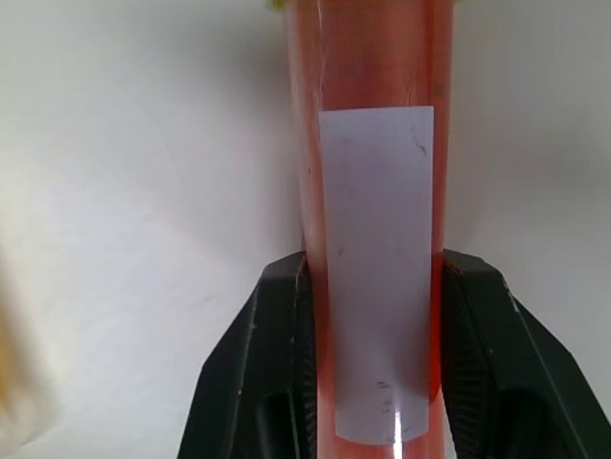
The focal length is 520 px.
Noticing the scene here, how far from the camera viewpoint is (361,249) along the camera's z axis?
0.08m

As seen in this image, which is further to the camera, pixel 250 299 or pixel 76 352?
pixel 76 352

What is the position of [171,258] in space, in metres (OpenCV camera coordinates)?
(-0.028, 0.006, 0.112)

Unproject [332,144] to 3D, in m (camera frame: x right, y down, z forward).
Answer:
(0.004, -0.012, 0.078)

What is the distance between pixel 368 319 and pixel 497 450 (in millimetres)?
27

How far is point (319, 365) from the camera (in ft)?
0.31

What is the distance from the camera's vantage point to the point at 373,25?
0.231 feet

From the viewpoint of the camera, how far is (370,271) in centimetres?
8.2

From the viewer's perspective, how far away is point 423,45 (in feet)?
0.24

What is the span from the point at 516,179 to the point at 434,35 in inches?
1.59

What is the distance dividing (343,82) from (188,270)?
0.188 feet

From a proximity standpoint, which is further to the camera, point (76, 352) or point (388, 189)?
point (76, 352)

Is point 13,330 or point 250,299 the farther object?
point 13,330

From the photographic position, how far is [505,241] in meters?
0.10

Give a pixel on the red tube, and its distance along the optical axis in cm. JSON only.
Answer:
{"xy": [374, 265], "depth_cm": 8.1}

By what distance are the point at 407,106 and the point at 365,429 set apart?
0.184ft

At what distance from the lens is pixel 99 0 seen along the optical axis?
10.1cm

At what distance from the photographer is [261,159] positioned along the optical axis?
0.343 feet
